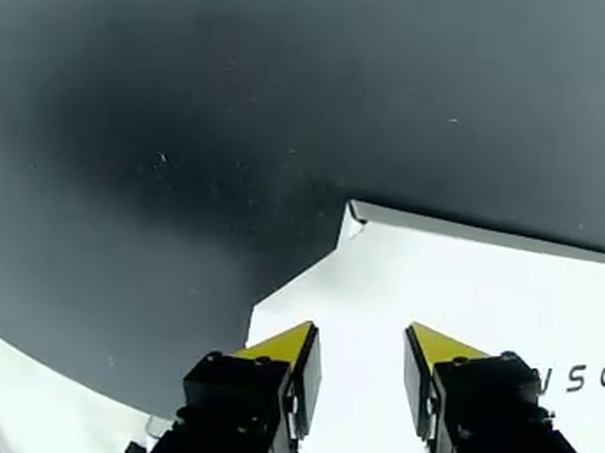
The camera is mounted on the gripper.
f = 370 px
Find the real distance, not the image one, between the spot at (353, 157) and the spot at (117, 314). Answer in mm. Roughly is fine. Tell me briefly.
That's roughly 175 millimetres.
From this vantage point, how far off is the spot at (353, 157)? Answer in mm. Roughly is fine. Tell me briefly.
I'd say 180 millimetres.
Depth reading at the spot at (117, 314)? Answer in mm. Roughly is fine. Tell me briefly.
It's roughly 215 millimetres from the lens.
